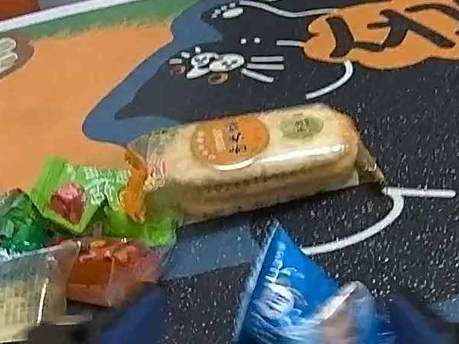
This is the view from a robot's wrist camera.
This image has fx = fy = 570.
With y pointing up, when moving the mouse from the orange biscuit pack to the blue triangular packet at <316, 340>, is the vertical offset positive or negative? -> negative
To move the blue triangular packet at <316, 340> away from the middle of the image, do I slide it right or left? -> right
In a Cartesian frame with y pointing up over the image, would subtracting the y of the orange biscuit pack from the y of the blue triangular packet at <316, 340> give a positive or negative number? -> negative
